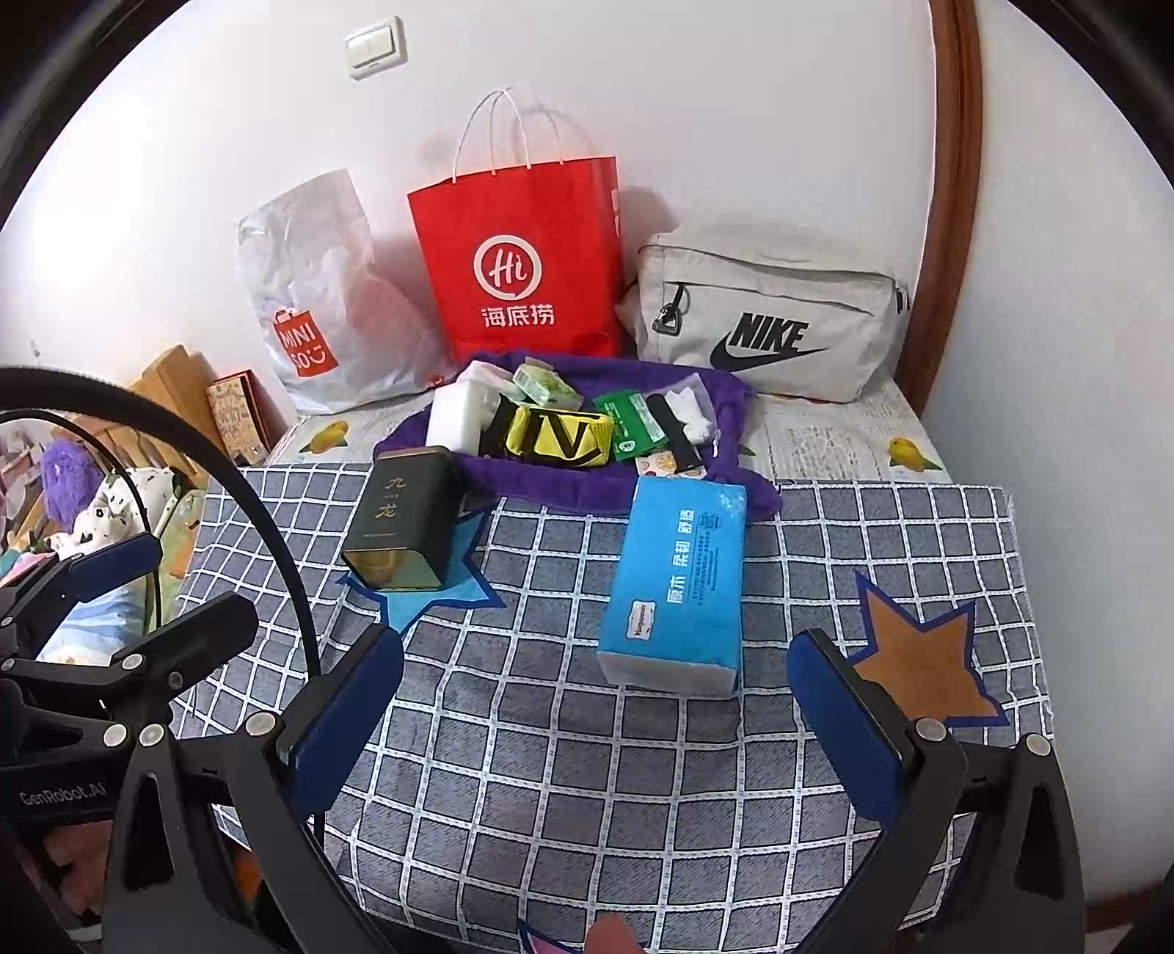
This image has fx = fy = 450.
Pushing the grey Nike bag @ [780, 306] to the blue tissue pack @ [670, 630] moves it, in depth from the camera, closer
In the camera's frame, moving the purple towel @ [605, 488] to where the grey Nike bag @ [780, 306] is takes 20.3 centimeters right, 21.2 centimeters up and 6.7 centimeters forward.
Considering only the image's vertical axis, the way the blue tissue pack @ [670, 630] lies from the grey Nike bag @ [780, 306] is down.
